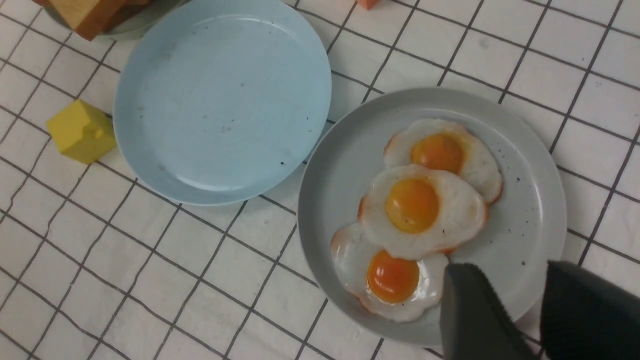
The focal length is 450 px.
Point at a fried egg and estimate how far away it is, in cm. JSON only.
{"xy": [436, 145], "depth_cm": 33.6}
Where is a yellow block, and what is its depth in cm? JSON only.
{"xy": [81, 128], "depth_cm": 37.1}
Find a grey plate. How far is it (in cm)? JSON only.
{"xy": [518, 241], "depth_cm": 31.9}
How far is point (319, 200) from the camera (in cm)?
34.4
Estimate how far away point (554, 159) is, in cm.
33.1
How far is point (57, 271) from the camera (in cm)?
38.1
